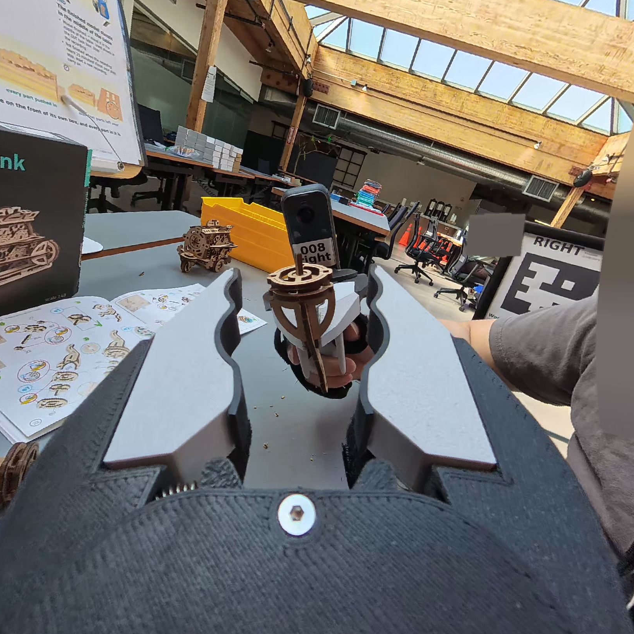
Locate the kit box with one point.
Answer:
[6,226]

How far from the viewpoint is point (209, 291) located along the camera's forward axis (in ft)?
0.369

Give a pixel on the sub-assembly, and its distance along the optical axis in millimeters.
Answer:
(300, 307), 151 millimeters

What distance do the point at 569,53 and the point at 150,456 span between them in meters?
5.137

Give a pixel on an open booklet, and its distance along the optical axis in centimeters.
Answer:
(54, 352), 26.8 centimeters

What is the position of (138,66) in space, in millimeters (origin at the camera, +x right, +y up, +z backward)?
(-2677, 3759, -4359)

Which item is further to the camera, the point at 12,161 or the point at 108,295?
the point at 108,295

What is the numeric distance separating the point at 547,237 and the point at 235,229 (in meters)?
0.719

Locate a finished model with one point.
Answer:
(208, 247)

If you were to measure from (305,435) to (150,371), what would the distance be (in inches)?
9.63

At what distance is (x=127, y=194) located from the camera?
3.430 m

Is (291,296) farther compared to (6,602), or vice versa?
(291,296)

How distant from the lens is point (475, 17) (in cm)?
331.8

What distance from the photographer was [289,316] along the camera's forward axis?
0.170 metres

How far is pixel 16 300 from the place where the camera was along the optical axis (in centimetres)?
29.6

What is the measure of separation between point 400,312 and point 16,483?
220 mm

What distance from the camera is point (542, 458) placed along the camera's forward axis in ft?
0.213

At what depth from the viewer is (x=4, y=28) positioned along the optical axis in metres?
0.294

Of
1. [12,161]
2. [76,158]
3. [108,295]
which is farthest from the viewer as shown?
[108,295]

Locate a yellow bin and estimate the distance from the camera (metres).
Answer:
(256, 231), 0.639 metres

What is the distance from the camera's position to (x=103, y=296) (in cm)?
38.1

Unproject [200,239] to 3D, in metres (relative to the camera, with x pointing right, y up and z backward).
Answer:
(-0.198, 0.133, -0.518)
